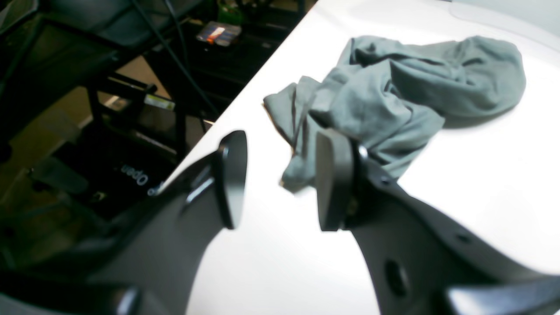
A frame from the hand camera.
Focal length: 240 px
Find the real distance, not the image one, between the table @ (x=481, y=183) and pixel (x=16, y=184). Roughly is fine.
Answer: ~181 centimeters
What is the Euclidean distance between pixel (x=368, y=33) and pixel (x=243, y=13)? Roughly is fine.
Answer: ~106 centimeters
Roughly how far is the shirt @ (x=393, y=100) from pixel (x=539, y=155) in the actual scene? Roughly is fine.
Answer: ~20 centimeters
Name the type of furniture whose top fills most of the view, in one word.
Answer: Table
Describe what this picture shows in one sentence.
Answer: A dark two-fingered gripper reaches over a white tabletop where a crumpled grey-green cloth lies, with black metal framework and equipment off to the left.
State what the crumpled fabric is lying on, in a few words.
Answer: On the white tabletop
what depth is the table @ (x=481, y=183) at
Roughly is fine.
Answer: ~28 centimeters
